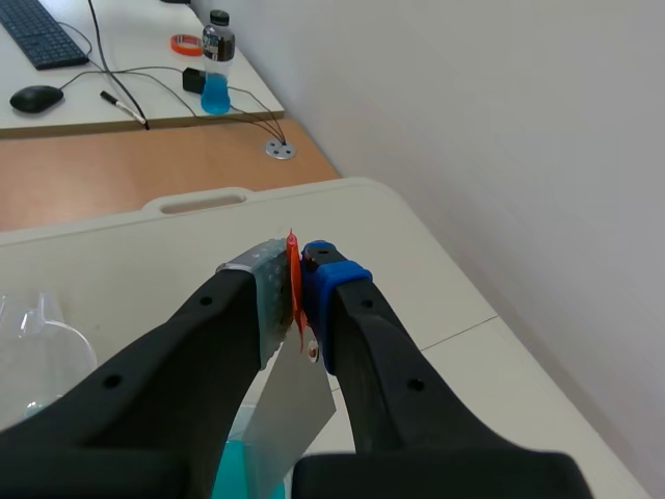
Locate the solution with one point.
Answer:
[234, 483]

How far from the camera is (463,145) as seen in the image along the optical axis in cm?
64.5

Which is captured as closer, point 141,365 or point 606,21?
point 141,365

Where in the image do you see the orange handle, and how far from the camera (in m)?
(293, 274), 0.120 m

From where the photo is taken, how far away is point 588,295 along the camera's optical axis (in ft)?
1.75

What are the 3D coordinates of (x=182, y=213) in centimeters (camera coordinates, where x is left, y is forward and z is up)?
(17.9, 46.3, 3.8)

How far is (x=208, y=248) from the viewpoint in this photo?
444 millimetres

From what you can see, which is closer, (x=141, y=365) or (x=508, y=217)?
(x=141, y=365)

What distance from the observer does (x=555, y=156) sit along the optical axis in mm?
530

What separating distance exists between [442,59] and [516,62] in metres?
0.13

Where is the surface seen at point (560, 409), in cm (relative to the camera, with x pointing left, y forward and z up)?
(-23.2, 42.1, -17.0)

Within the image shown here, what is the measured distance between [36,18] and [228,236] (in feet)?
3.32

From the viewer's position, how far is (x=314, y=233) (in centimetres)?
50.0

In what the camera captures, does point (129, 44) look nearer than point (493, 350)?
No

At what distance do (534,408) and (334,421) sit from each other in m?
0.21

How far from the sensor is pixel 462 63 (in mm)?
612

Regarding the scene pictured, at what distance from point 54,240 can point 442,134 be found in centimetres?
56.3

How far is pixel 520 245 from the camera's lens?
1.976 feet

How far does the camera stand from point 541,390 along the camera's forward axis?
1.414 ft
